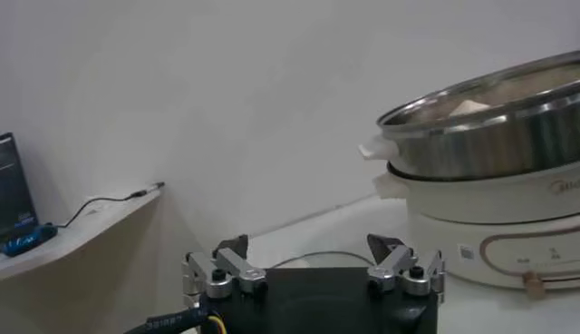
Depth reading at the spot at pixel (453,80)?
=> 70.2 cm, roughly.
Locate the steamer with one point. Not visible? Then just say 'unknown'.
=> (489,145)
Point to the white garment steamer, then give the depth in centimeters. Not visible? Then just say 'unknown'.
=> unknown
The spot at pixel (563,133) closer than the spot at pixel (116,37)? Reply YES or NO.
=> YES.
